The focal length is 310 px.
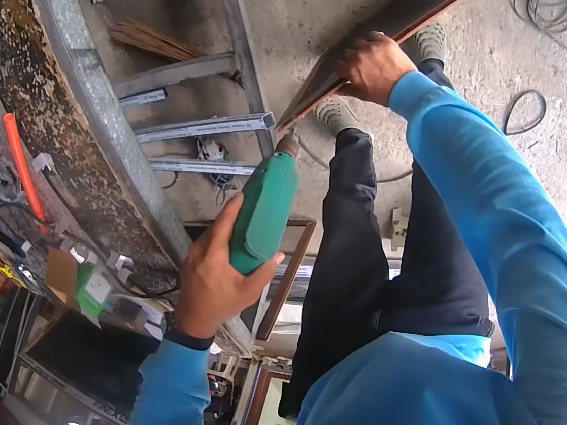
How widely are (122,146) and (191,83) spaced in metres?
0.828

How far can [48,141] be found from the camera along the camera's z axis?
1.134ft

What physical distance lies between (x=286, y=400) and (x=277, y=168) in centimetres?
46.4

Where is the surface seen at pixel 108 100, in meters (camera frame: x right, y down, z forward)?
(-0.222, -0.140, 0.333)

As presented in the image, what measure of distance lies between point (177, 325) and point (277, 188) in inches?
8.17

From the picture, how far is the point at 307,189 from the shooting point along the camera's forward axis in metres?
1.363

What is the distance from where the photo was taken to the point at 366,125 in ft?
3.406

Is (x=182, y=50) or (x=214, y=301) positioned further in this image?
(x=182, y=50)

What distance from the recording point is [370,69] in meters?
0.381

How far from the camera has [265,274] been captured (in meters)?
0.363

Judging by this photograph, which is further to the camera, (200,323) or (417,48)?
(417,48)

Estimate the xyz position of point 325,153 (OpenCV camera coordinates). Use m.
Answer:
(0.164, -0.229, 1.208)

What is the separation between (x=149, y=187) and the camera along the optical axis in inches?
17.02

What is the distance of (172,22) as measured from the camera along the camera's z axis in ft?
2.985

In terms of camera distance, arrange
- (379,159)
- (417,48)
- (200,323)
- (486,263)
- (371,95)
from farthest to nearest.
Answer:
1. (379,159)
2. (417,48)
3. (371,95)
4. (200,323)
5. (486,263)

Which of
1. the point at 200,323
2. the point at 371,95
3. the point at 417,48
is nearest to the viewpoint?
the point at 200,323

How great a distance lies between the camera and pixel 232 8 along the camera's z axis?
2.328ft

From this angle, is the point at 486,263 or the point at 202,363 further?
the point at 202,363

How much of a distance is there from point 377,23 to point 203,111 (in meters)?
0.739

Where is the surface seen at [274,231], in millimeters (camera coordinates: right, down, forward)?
(-10, 22, 363)

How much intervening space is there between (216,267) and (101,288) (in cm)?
46.0

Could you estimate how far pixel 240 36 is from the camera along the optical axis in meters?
0.774

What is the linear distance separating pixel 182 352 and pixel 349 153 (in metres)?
0.760
